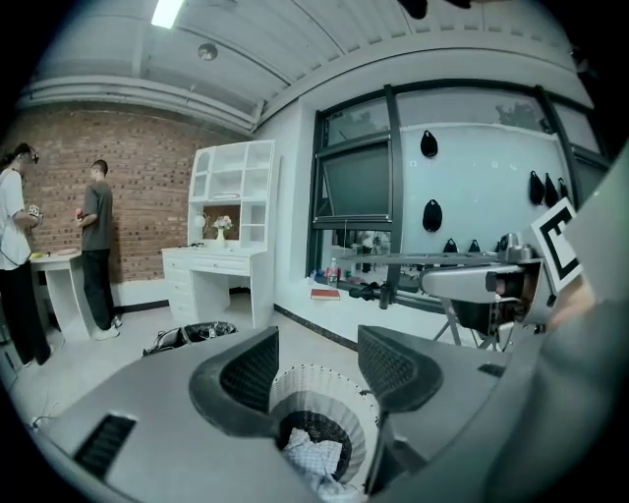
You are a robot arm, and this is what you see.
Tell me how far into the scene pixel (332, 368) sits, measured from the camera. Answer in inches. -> Looks like 35 in.
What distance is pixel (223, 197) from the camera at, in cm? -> Estimated at 135 cm.
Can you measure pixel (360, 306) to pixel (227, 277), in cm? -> I get 157 cm.
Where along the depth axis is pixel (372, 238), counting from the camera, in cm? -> 142 cm, roughly.
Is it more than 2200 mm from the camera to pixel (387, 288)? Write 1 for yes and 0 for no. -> 0
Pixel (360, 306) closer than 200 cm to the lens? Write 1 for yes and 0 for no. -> 1
